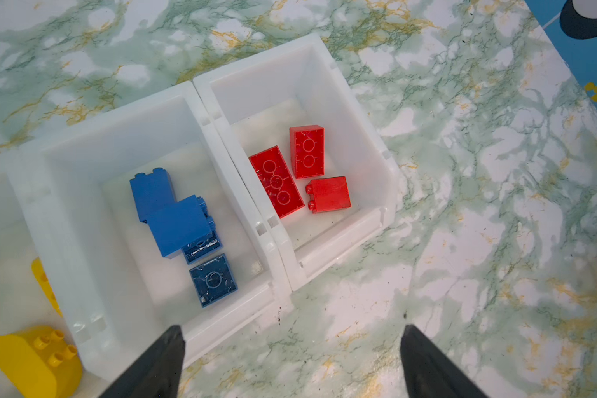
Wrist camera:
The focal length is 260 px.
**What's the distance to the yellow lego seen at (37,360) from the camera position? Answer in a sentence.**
Seen from the camera, the yellow lego seen at (37,360) lies at a depth of 7.2 inches.

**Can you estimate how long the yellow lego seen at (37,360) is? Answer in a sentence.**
Along its longest axis, the yellow lego seen at (37,360) measures 2.3 inches.

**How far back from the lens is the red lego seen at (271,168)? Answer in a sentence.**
The depth of the red lego seen at (271,168) is 10.1 inches.

